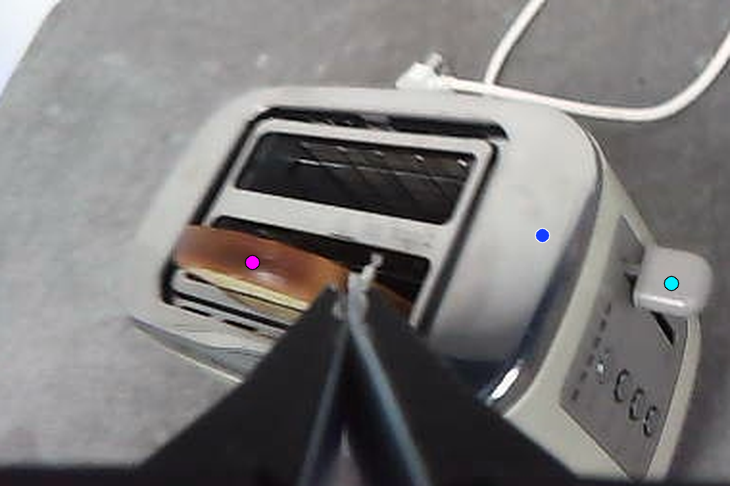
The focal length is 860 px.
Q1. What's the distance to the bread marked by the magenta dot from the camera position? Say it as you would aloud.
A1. fifteen inches

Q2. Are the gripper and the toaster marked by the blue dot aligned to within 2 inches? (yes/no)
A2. no

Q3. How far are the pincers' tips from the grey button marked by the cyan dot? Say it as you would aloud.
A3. ten inches

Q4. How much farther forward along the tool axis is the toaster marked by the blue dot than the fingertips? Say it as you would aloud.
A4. seven inches

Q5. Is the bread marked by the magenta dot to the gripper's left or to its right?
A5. left

